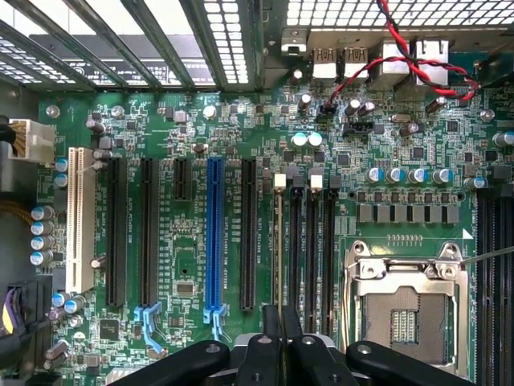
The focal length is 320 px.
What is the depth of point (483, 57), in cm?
18.5
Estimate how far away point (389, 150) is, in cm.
19.6
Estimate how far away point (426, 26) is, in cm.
16.0
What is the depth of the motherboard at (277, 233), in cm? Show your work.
True size ~ 27.4 cm
Edge pixels: (38, 237), (478, 230)
Size in pixels = sqrt((478 - 38)**2 + (237 - 230)**2) = 440 px
Depth = focal length * true size / size in pixels = 320 * 27.4 / 440 = 19.9 cm
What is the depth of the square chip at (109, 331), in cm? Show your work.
True size ~ 1.3 cm
Edge pixels: (109, 319), (109, 339)
Size in pixels = 339 - 319 = 20 px
Depth = focal length * true size / size in pixels = 320 * 1.3 / 20 = 20.8 cm
